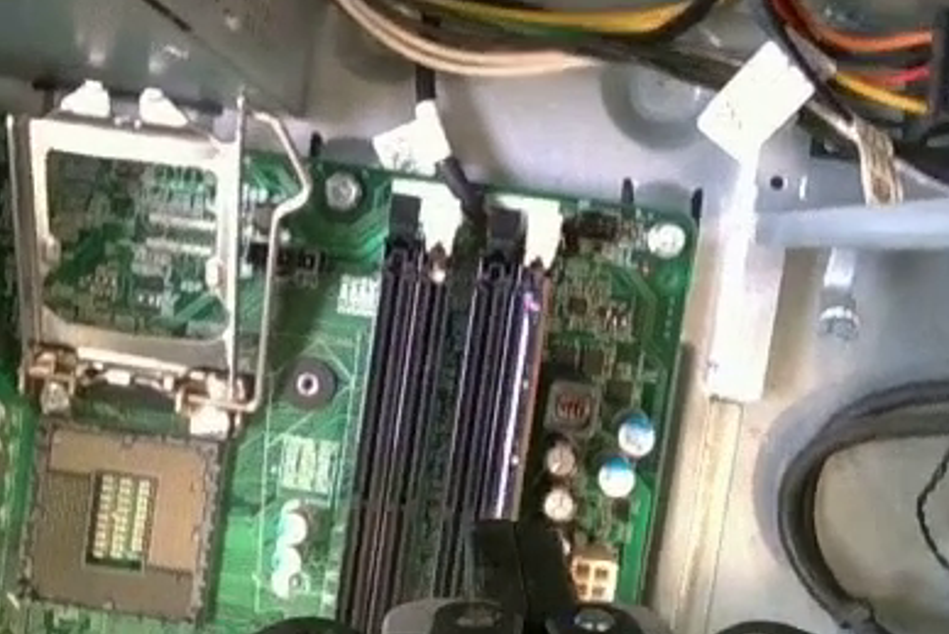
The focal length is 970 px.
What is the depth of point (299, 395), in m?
0.217
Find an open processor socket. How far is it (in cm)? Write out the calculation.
Pixel: (130, 525)
Edges: (34, 511), (214, 534)
Size in pixels = sqrt((214 - 34)^2 + (534 - 511)^2) = 181 px
Real size ≈ 4.1 cm
Distance from the camera = focal length * real size / size in pixels = 970 * 4.1 / 181 = 22.0 cm
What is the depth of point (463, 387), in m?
0.210
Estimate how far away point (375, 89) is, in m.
0.223
